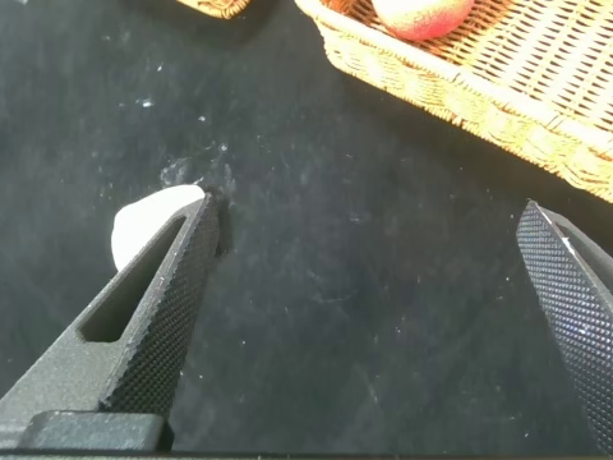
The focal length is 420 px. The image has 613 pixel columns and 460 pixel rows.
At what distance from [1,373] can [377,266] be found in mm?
361

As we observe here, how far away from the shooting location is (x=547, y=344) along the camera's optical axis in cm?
23.5

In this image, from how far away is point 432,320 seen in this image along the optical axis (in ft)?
0.86

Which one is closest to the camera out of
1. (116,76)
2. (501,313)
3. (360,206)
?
(501,313)

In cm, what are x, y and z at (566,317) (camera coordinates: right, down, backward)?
(6.2, 2.1, -9.4)

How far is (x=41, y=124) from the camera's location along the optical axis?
44.2 cm

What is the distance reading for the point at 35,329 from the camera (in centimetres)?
39.1

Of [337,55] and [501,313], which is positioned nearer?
[501,313]

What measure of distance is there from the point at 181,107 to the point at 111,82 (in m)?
0.09

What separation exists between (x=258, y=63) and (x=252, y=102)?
3.6cm

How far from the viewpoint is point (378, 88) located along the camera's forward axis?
1.017 ft

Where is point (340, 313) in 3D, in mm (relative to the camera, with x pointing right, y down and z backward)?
(24, 58, -288)

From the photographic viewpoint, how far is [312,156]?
1.050 ft

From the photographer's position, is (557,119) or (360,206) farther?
(360,206)

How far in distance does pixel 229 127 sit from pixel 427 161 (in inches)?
6.64

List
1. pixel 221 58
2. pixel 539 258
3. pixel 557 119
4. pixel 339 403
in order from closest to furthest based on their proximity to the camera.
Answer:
pixel 539 258 → pixel 557 119 → pixel 339 403 → pixel 221 58

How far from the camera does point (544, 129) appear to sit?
0.21 metres

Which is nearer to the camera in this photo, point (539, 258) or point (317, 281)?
point (539, 258)

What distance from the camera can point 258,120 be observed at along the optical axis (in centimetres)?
34.5

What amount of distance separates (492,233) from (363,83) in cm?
14.8

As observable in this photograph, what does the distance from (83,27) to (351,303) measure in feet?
1.33

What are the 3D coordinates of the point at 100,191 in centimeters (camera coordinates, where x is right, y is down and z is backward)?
(-18.8, -3.6, -39.4)

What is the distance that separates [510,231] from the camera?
255 mm
